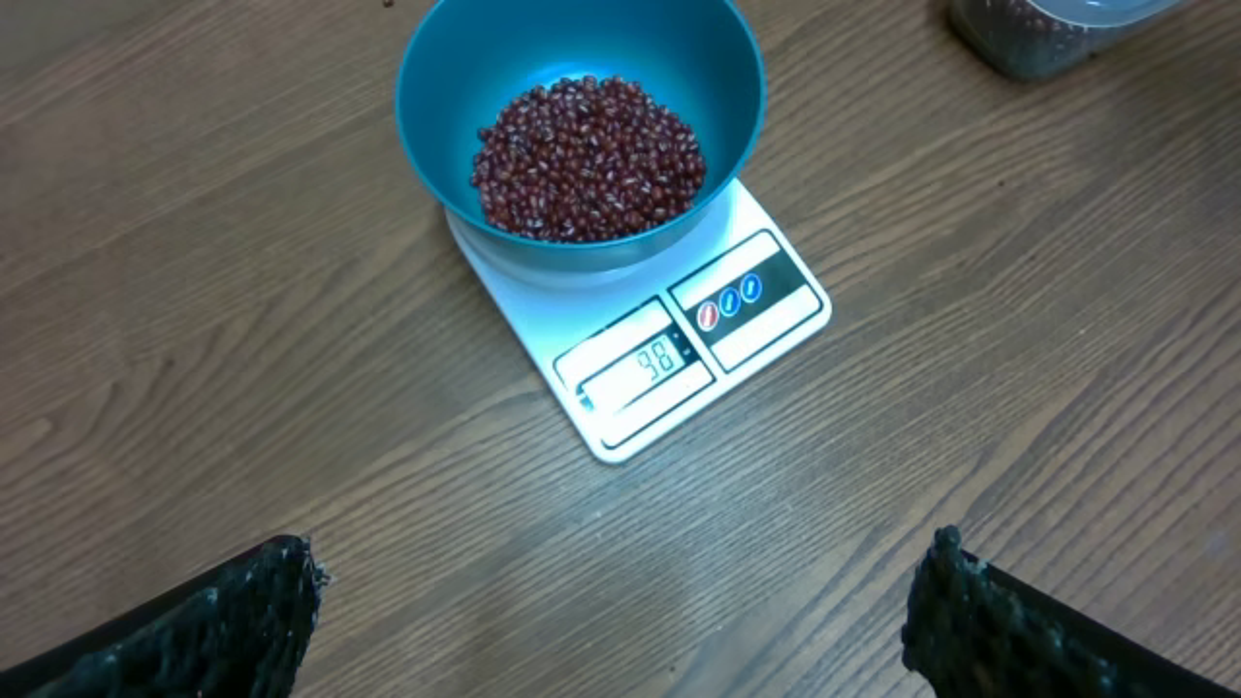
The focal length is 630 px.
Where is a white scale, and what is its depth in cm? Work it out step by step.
Position in the image: (648, 336)
Edge pixels: (526, 344), (751, 196)
Size in pixels = sqrt((751 - 526)**2 + (344 - 196)**2) = 269 px
Physical size ~ 15.0 cm
Depth = focal length * physical size / size in pixels = 630 * 15.0 / 269 = 35.1 cm
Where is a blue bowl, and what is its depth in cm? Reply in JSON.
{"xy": [493, 47], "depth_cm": 32.5}
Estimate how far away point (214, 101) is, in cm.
41.1
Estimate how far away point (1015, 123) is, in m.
0.394
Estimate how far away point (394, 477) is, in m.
0.331
